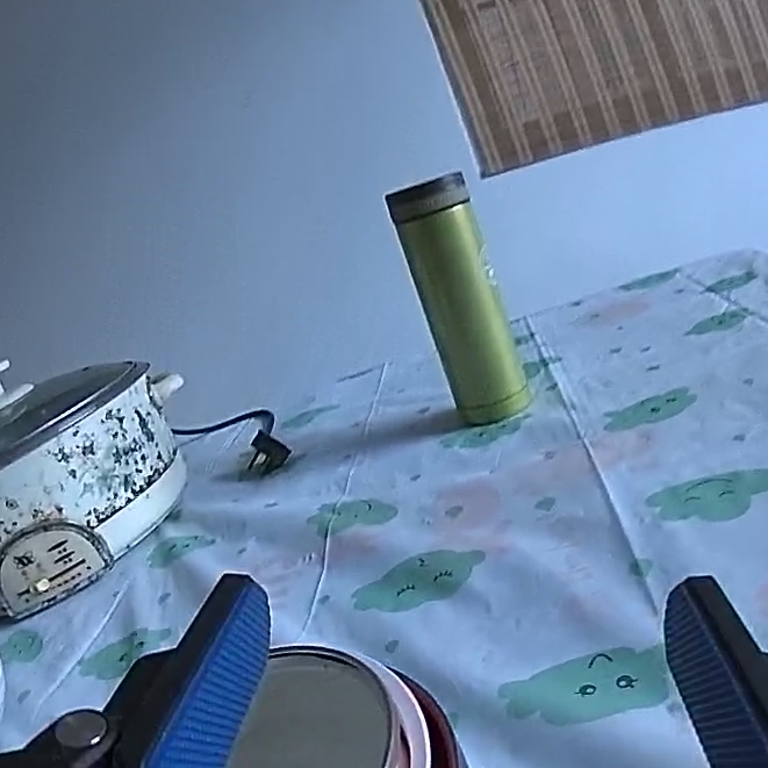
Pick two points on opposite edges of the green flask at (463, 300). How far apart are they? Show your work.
Real size ≈ 5.6 cm
Edge pixels: (425, 313), (497, 289)
Size in pixels = √((497 - 425)² + (313 - 289)²) = 76 px
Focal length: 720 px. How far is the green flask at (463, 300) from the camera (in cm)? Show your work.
Depth = focal length × real size / size in pixels = 720 × 5.6 / 76 = 53.1 cm
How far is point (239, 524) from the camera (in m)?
0.504
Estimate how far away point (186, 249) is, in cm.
183.1
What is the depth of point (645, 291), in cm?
75.5
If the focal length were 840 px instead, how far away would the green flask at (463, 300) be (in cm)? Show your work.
Depth = focal length × real size / size in pixels = 840 × 5.6 / 76 = 61.9 cm
